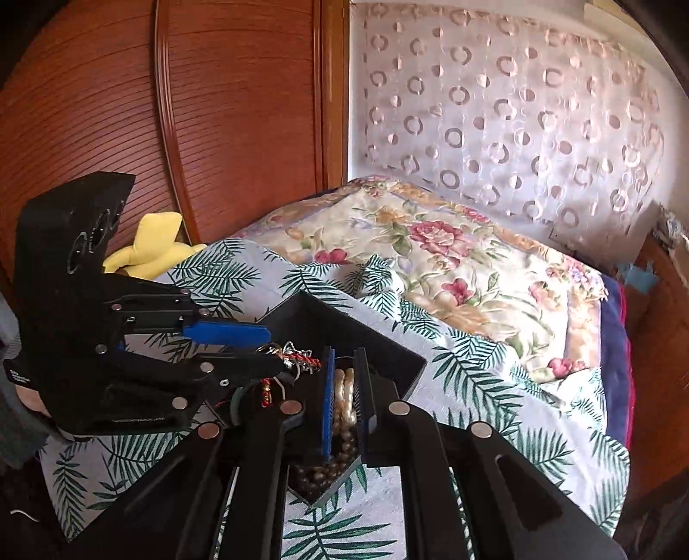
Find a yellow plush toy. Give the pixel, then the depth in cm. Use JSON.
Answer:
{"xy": [150, 250], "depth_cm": 51.6}

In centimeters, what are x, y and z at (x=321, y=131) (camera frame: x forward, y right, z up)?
(109.9, -10.6, 76.0)

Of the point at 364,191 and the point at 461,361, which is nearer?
the point at 461,361

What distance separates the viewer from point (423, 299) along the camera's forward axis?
69.7 cm

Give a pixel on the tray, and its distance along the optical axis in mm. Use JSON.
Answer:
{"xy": [387, 344], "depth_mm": 197}

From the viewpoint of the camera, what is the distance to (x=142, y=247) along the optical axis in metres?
0.491

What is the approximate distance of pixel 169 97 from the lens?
1.681 feet

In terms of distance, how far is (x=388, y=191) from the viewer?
1.204 metres

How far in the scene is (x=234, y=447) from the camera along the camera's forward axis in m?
0.064

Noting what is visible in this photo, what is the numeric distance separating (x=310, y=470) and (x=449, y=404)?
0.438 feet

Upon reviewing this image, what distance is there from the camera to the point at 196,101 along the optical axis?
0.599 metres

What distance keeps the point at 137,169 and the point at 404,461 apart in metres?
0.950

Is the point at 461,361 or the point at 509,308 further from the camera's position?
the point at 509,308

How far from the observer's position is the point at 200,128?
0.668 metres

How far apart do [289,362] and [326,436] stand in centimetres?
15.6

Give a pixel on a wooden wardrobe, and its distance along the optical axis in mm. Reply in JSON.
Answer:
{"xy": [193, 107], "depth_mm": 604}

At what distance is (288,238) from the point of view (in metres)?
0.840

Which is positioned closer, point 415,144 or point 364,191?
point 364,191

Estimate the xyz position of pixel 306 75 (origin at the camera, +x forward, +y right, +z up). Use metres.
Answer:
(0.867, -0.159, 0.937)

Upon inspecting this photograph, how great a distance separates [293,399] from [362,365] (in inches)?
1.36
